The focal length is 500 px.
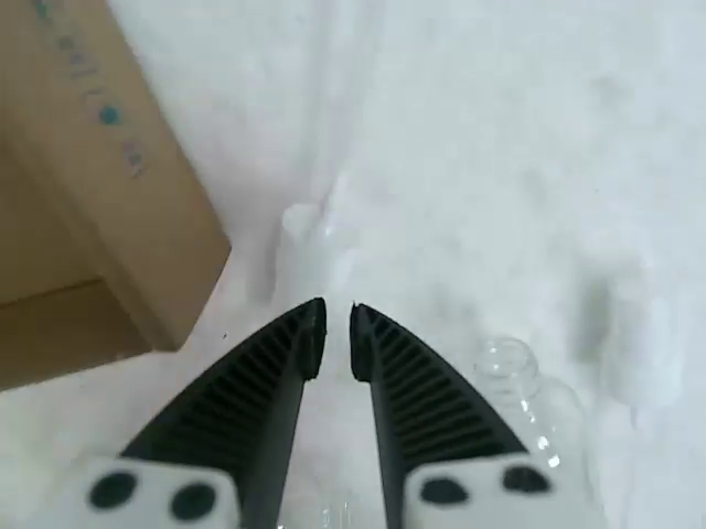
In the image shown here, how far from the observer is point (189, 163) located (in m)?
0.137

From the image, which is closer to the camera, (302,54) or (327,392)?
(302,54)

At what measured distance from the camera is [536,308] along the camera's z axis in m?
0.166

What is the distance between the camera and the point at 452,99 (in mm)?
131

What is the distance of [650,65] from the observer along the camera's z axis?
4.97 inches

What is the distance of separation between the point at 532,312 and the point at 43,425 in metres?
0.190

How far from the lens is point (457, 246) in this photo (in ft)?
0.504

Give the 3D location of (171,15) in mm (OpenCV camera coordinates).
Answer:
(-47, -61, 122)

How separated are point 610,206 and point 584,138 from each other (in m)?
0.024

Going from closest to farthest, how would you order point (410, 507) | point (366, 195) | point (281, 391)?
point (410, 507), point (281, 391), point (366, 195)

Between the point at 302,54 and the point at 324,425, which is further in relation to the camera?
the point at 324,425

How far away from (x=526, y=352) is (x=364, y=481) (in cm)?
9.2

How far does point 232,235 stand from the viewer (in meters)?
0.152

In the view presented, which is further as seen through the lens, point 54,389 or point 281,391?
point 54,389

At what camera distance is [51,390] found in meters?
0.186

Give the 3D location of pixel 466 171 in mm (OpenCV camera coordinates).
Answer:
(29, -27, 141)

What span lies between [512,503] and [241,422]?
0.049 metres

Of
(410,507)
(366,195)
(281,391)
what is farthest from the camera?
(366,195)

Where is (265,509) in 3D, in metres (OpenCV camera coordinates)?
(-0.018, 0.044, 0.090)

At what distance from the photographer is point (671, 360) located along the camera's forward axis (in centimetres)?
17.7

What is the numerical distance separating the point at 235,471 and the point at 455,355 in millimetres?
109

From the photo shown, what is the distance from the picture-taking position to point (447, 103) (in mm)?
131
